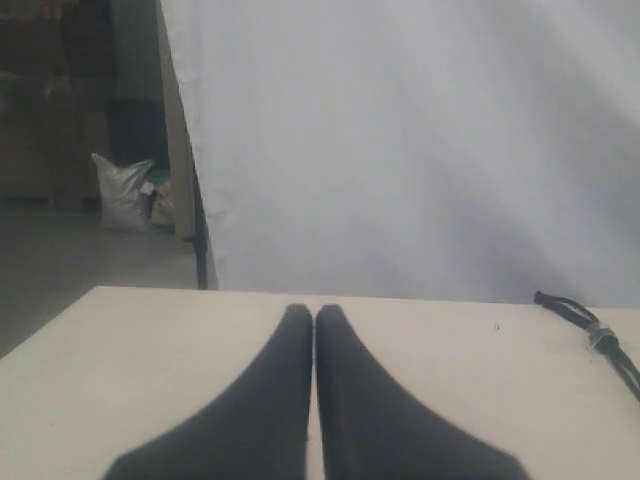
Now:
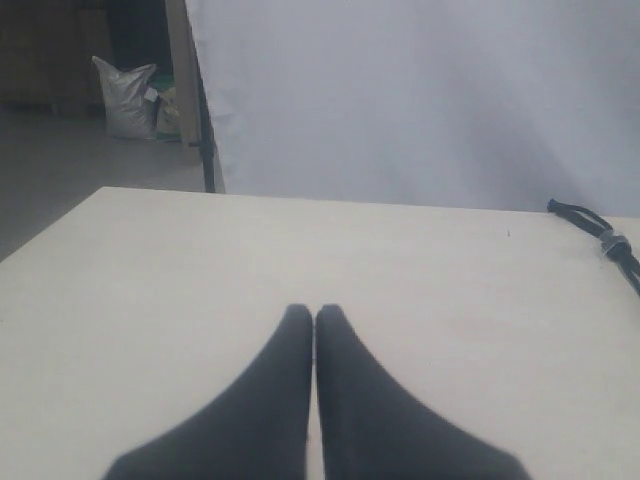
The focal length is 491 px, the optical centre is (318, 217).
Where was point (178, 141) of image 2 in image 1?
[172, 232]
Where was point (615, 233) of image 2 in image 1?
[601, 326]
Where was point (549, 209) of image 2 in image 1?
[536, 301]
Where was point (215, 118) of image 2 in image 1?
[209, 215]
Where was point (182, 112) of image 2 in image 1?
[177, 204]
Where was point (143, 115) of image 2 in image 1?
[138, 207]
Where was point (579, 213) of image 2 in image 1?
[565, 305]
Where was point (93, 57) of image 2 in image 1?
[92, 154]
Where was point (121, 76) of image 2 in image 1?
[118, 171]
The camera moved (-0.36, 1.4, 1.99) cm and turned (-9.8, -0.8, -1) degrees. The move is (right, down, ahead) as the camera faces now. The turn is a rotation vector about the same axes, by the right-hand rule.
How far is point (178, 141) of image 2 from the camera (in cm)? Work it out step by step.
In image 1: (172, 232)
Lens distortion: small
With the camera's turn undone = (172, 232) rotated by (9.8, 0.8, 1) degrees = (179, 145)
Shift in y = 145 - 141 = 4 px, too small to triangulate
Depth by eye ≈ 264.8 cm
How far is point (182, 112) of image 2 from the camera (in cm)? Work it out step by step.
In image 1: (177, 204)
Lens distortion: small
With the camera's turn undone = (177, 204) rotated by (9.8, 0.8, 1) degrees = (183, 116)
Shift in y = 116 - 112 = 4 px, too small to triangulate
Depth by eye ≈ 230.5 cm
